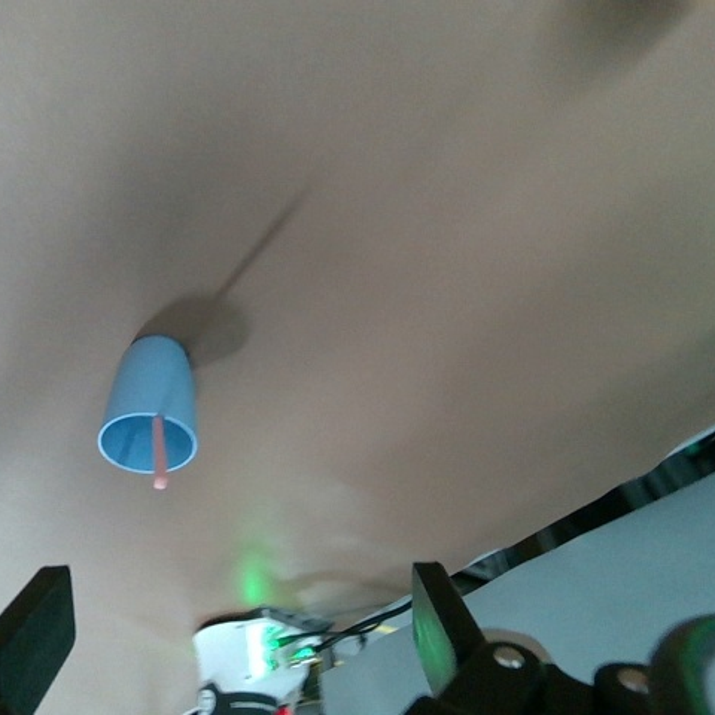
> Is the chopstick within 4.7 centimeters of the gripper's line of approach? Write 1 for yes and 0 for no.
0
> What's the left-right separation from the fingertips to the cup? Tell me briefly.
Around 8.7 centimeters left.
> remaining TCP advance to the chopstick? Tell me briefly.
The chopstick: 26.1 centimeters.
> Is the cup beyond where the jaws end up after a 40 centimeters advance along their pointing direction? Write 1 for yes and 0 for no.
0
